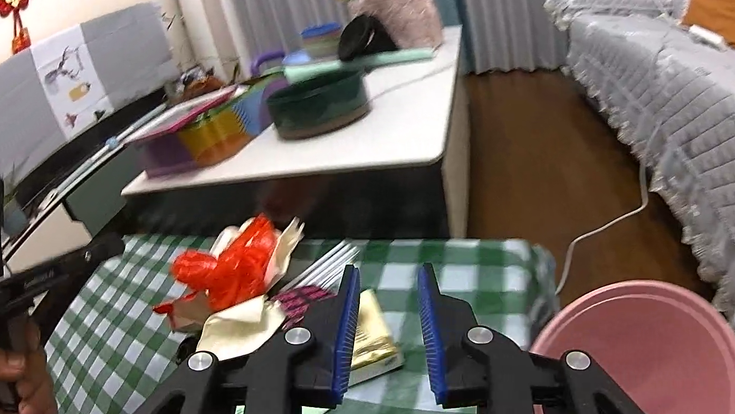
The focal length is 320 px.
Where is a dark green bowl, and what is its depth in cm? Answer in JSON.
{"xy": [322, 104], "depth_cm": 37.9}
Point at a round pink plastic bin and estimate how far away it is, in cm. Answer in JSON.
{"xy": [632, 318], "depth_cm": 26.2}
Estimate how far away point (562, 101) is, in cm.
137.4
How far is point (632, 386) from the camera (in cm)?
29.0
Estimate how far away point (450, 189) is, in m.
0.341
